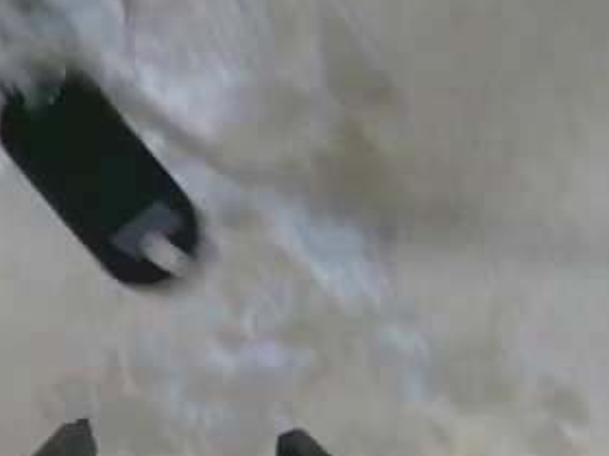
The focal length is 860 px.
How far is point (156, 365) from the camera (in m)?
0.197
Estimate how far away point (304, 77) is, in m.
0.148
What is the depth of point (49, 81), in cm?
16.1
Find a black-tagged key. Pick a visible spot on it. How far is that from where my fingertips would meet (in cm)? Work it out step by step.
Where the fingertips would meet: pixel (178, 434), depth ~ 15.0 cm
Black-tagged key: pixel (66, 136), depth ~ 15.8 cm
Ahead = object depth - fingertip depth = 15.8 - 15.0 = 0.8 cm
Right of the fingertips ~ -2.1 cm
Down from the fingertips ~ -5.4 cm
Distance = sqrt(ahead**2 + right**2 + down**2) = sqrt(0.8**2 + (-2.1)**2 + (-5.4)**2) = 5.8 cm
